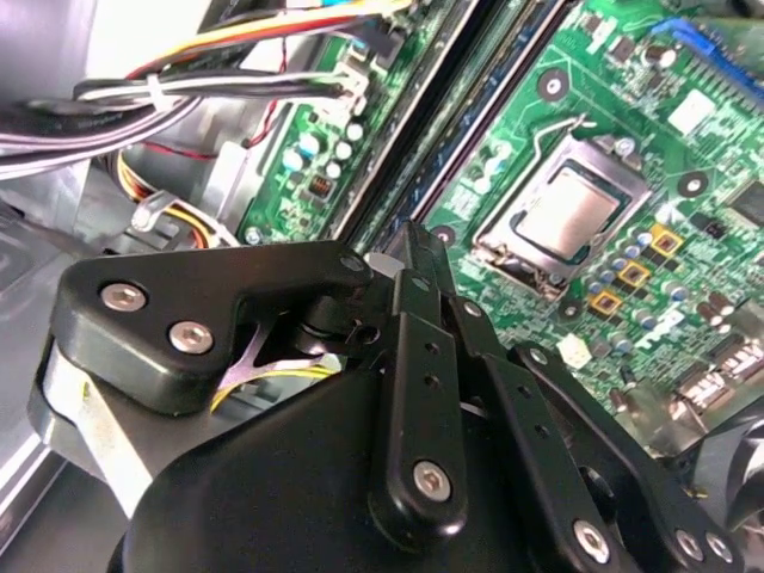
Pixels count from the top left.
width of the CPU socket: 6.6 cm
